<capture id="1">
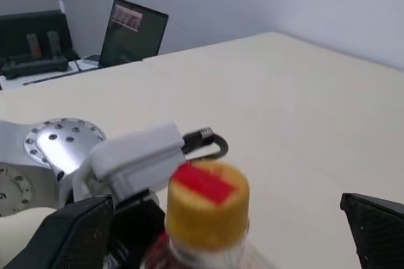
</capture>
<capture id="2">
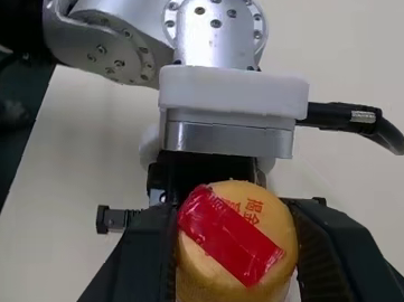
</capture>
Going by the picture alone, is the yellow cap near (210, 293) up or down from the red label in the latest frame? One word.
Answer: Down.
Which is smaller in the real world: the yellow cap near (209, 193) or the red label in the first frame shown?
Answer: The red label.
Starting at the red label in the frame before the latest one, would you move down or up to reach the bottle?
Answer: Down.
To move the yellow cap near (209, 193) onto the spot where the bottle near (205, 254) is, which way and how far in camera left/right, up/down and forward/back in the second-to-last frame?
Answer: Left: 0.1 cm, down: 2.2 cm, forward: 0.9 cm.
